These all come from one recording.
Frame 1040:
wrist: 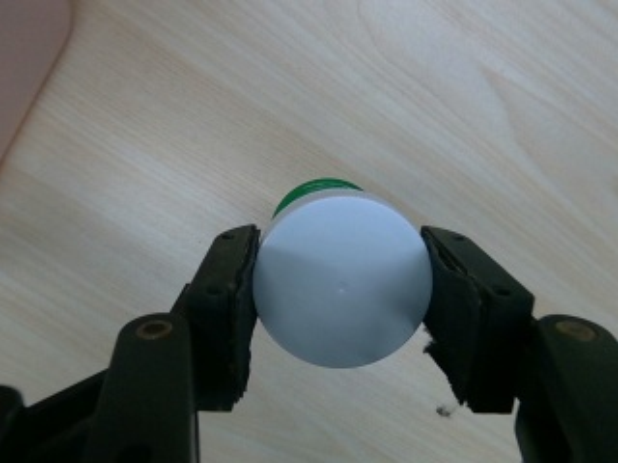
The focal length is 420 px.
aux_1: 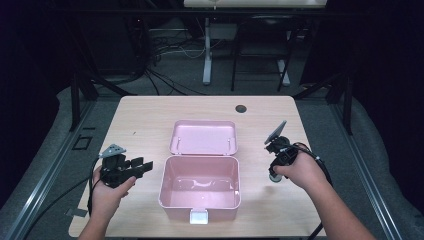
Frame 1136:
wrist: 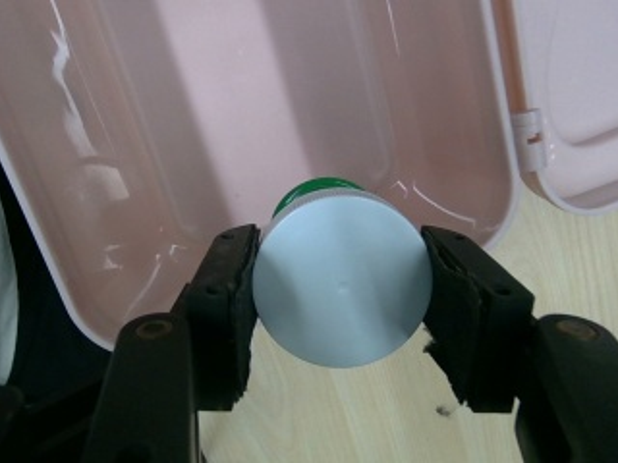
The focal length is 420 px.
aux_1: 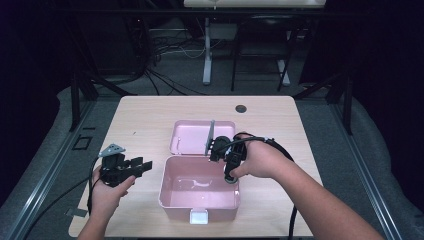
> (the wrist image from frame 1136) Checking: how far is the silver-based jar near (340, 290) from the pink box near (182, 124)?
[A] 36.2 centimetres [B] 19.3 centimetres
[B] 19.3 centimetres
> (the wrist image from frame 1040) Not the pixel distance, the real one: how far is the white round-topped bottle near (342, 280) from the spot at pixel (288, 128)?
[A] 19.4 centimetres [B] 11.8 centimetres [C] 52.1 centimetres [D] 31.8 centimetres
[B] 11.8 centimetres
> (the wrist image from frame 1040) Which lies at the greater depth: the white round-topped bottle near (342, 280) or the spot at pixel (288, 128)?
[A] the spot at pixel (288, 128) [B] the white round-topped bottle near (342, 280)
[A] the spot at pixel (288, 128)
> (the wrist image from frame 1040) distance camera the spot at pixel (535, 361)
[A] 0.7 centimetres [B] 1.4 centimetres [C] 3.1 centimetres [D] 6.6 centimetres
[D] 6.6 centimetres
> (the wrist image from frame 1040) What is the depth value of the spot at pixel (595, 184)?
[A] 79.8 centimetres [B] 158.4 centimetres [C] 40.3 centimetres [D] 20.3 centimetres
[D] 20.3 centimetres
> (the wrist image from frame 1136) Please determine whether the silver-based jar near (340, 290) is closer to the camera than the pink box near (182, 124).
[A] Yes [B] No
[A] Yes
